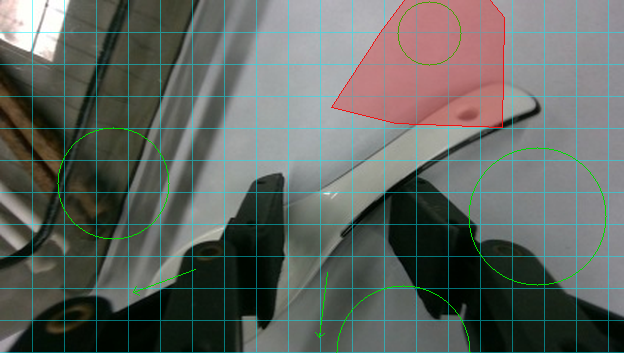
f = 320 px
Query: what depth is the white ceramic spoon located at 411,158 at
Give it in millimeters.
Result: 87
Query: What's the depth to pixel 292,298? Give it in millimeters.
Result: 113
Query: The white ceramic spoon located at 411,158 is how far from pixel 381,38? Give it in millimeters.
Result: 44
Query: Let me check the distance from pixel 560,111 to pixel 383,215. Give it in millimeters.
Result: 63
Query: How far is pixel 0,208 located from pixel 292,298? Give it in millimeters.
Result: 121
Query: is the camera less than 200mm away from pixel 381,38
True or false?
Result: true
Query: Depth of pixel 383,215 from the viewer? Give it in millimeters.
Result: 108
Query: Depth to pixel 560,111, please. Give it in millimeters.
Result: 98
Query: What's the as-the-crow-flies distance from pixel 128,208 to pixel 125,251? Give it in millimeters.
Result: 17
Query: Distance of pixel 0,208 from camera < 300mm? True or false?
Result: true
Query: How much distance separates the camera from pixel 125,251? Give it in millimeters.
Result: 122
